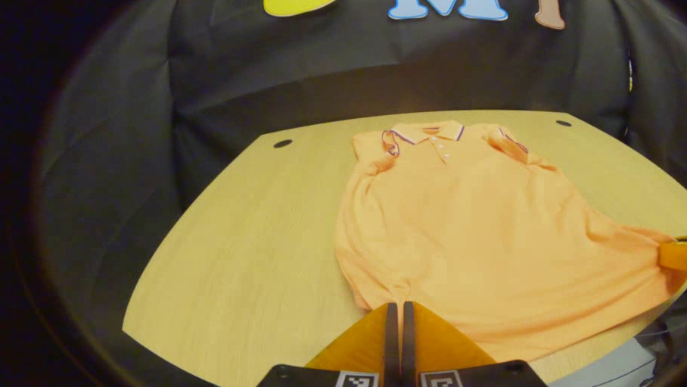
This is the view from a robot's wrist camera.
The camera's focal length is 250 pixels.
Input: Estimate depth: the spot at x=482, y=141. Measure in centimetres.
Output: Approximately 44.2 cm.
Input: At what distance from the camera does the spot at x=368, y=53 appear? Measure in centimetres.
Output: Roughly 63.4 cm.
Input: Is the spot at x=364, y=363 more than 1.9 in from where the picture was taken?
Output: yes
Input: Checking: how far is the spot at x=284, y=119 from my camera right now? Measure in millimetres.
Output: Roughly 825 mm.
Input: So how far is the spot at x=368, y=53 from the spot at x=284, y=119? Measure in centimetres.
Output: My estimate is 38.3 cm.
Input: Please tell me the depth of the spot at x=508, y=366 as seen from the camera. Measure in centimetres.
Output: I'd say 5.1 cm.
